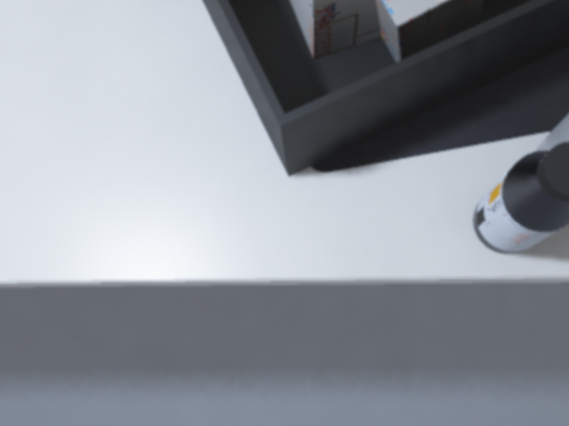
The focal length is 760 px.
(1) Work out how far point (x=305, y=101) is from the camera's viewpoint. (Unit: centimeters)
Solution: 56.7 centimetres
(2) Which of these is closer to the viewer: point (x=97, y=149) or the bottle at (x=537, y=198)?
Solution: The bottle at (x=537, y=198)
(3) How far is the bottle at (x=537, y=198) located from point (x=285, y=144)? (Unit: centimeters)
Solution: 15.5 centimetres
